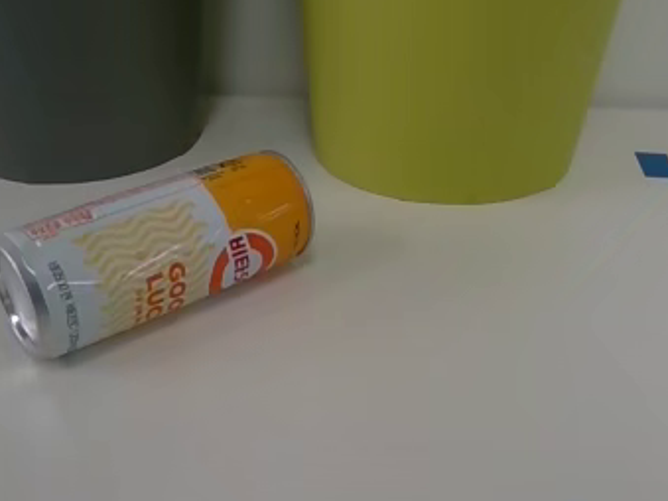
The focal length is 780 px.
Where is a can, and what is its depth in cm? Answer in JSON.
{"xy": [156, 253], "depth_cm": 30.7}
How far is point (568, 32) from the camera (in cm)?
37.6
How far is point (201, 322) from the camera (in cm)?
33.4
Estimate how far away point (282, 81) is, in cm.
58.3
